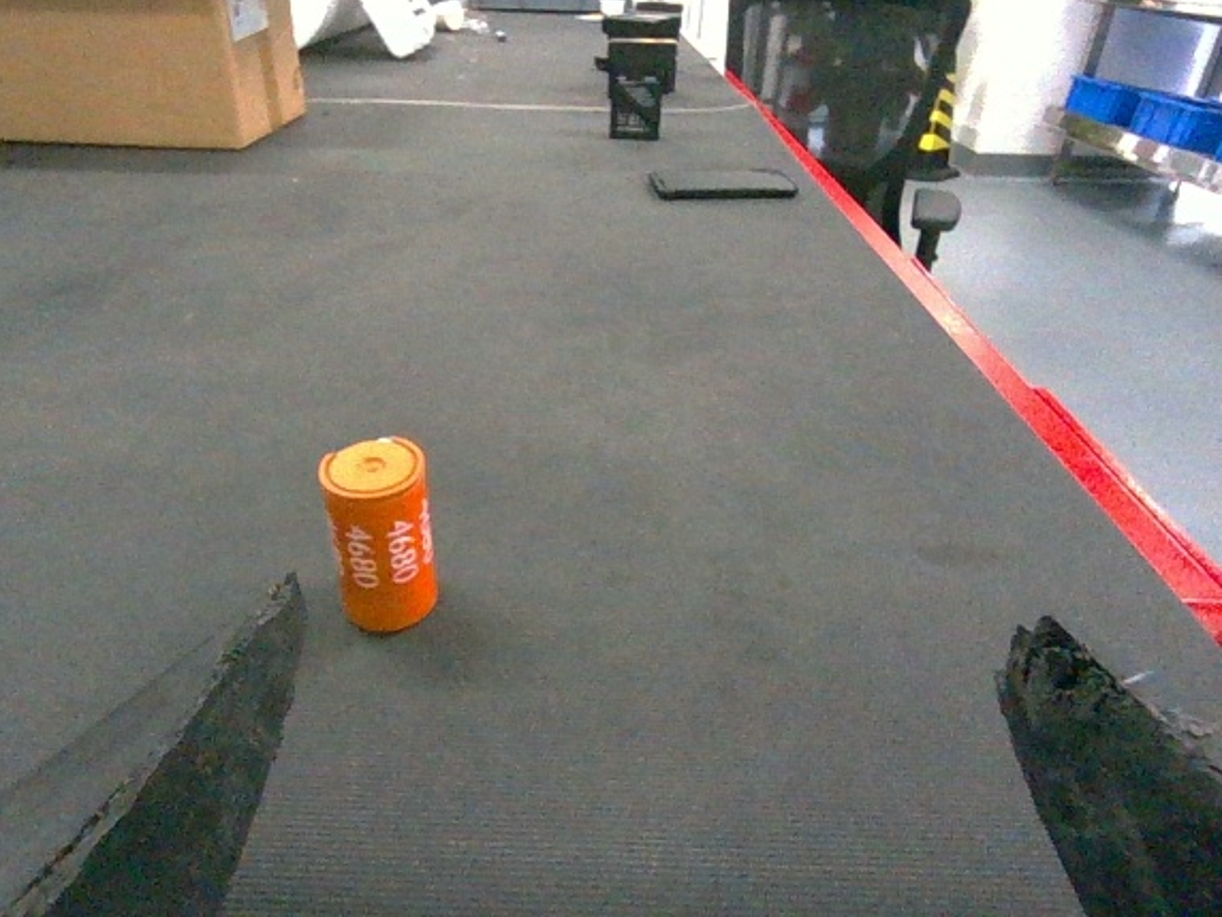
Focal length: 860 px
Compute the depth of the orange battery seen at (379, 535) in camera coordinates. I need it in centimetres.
36.3 centimetres.
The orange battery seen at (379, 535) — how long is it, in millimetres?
89 millimetres.
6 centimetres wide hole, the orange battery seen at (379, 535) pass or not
Yes.
